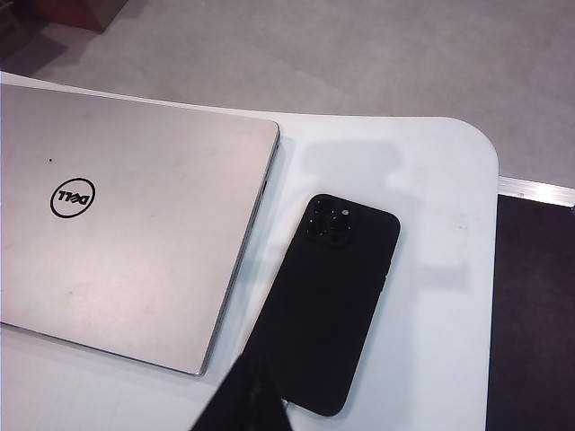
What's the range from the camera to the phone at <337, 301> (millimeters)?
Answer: 310
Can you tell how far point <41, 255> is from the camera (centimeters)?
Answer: 34
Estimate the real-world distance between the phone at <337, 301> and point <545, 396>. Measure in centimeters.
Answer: 25
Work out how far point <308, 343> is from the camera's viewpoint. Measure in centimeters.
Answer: 30
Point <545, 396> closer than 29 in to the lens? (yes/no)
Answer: Yes
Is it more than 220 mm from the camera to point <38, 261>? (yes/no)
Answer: Yes
